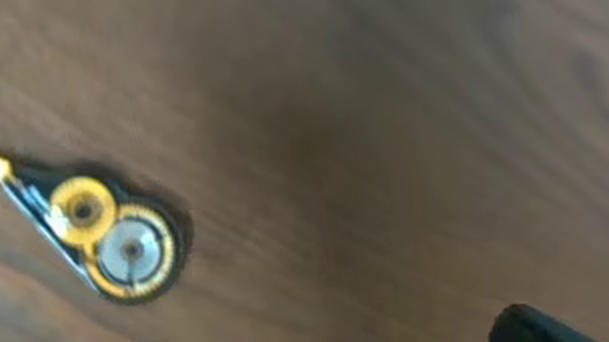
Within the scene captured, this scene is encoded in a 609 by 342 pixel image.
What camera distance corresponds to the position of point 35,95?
277mm

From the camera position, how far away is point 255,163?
0.321 m

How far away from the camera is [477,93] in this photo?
1.254ft

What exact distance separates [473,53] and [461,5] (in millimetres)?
28

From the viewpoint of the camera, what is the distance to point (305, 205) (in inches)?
13.01

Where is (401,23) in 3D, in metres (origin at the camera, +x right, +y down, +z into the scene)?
(0.052, -0.081, 0.365)

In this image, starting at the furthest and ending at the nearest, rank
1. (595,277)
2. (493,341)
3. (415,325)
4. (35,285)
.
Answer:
(595,277) → (415,325) → (35,285) → (493,341)

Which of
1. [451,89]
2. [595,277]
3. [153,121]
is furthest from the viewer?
[595,277]

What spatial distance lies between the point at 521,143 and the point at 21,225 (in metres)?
0.275

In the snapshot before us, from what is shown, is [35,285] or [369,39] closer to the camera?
[35,285]

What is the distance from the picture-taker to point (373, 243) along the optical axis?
34.5 cm

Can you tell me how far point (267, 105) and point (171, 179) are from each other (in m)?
0.062

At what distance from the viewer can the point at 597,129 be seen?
0.417 meters

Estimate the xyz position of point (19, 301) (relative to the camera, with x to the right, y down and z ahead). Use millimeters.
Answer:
(-122, 57, 268)

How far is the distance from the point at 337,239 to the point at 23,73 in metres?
0.173

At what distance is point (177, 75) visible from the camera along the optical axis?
0.307 meters

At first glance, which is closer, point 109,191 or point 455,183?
point 109,191

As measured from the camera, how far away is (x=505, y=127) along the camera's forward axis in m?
0.388

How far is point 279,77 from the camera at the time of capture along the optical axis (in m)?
0.330

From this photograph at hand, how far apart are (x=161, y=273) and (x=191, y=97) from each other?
0.278ft

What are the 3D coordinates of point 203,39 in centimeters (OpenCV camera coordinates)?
(-5.0, -6.5, 31.4)

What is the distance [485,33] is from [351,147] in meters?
0.112

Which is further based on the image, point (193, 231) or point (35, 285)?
point (193, 231)
